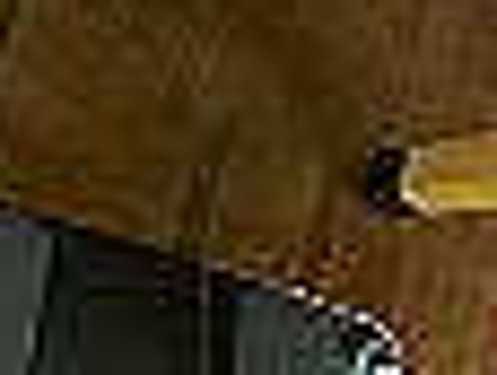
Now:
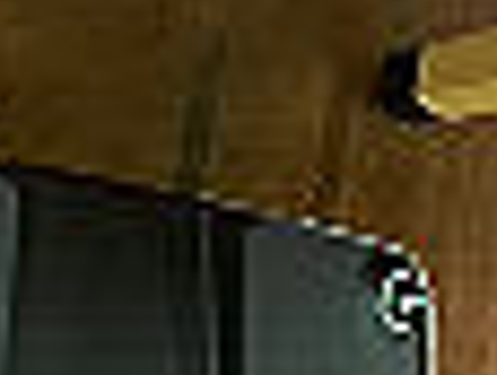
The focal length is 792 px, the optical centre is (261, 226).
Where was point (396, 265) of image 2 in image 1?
[370, 336]
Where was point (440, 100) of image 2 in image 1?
[422, 196]
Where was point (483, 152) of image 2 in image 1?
[460, 247]
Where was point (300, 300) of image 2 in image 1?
[285, 362]
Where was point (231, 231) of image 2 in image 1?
[225, 297]
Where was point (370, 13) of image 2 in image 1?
[363, 114]
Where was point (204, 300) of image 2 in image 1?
[199, 354]
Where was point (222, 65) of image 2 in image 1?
[226, 149]
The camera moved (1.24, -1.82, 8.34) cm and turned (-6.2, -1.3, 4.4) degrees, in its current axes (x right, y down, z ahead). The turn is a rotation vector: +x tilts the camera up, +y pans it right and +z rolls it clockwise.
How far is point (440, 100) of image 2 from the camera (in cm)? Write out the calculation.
In image 1: (422, 196)
Lens distortion: small
With the camera's turn undone = (422, 196) rotated by (6.2, 1.3, -4.4) degrees = (437, 96)
Parallax in y = 96 − 100 = -4 px, too small to triangulate
Depth by eye ≈ 103.9 cm
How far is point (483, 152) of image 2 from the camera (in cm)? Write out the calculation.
In image 1: (460, 247)
Lens distortion: small
With the camera's turn undone = (460, 247) rotated by (6.2, 1.3, -4.4) degrees = (478, 145)
Parallax in y = 145 − 152 = -7 px, too small to triangulate
Depth by eye ≈ 126.9 cm
